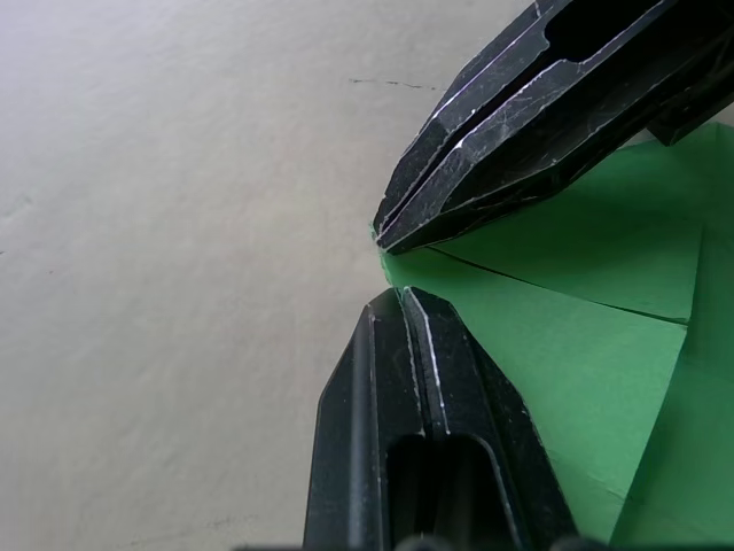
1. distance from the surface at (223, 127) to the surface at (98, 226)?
I'd say 42 millimeters.
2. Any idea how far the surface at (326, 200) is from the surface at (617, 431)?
approx 82 millimeters
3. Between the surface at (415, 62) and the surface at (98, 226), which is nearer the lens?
Looks like the surface at (98, 226).
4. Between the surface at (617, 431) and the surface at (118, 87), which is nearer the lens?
The closer one is the surface at (617, 431).
